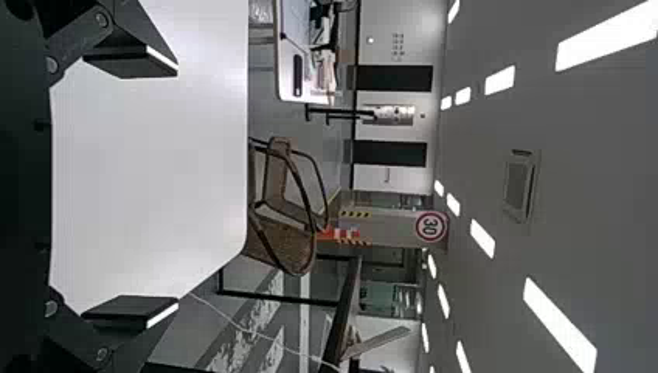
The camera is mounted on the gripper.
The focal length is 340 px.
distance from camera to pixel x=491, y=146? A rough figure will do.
5.1 meters

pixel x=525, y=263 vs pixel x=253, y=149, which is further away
pixel x=525, y=263

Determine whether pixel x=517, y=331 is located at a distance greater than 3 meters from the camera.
yes

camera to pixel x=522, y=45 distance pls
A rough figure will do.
4.2 meters

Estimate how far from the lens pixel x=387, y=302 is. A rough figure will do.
9.9 meters

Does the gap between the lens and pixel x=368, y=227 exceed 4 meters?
yes

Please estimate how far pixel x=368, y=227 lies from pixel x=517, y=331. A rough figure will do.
4.6 meters

